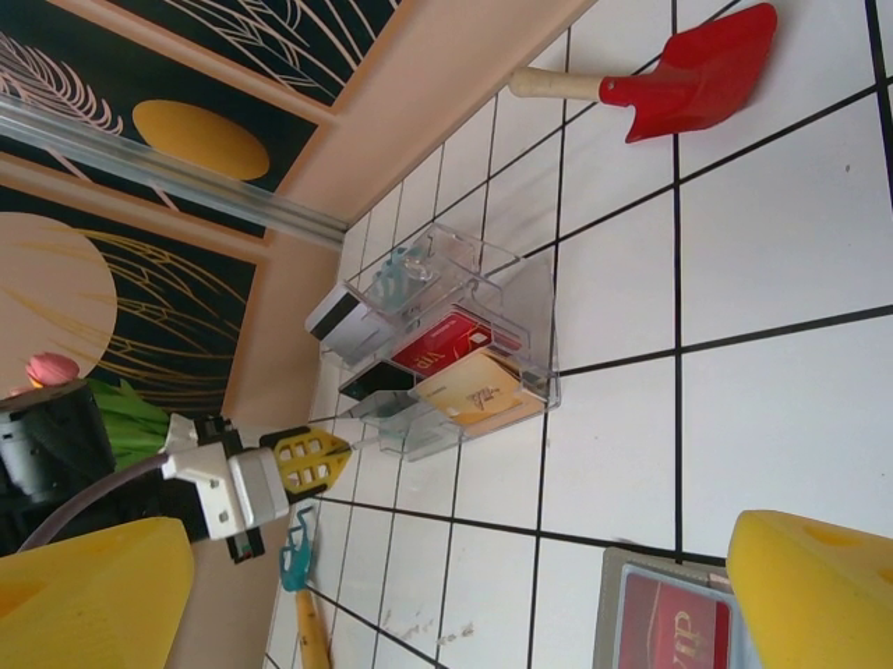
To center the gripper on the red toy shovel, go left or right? right
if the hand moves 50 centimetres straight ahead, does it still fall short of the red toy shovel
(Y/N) N
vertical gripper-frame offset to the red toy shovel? up by 6.9 centimetres
